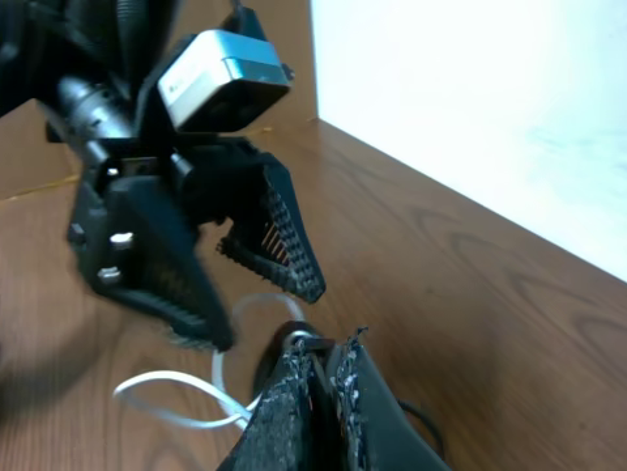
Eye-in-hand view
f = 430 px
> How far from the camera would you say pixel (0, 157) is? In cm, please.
83.9
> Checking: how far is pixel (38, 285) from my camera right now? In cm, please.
61.8
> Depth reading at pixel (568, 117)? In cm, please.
53.1
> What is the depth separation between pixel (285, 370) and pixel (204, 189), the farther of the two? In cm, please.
12.8
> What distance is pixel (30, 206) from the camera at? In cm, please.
82.8
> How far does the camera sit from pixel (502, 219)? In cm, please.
67.1
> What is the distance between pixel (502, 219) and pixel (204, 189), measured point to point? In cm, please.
57.8
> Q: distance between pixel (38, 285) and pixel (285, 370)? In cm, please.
66.6
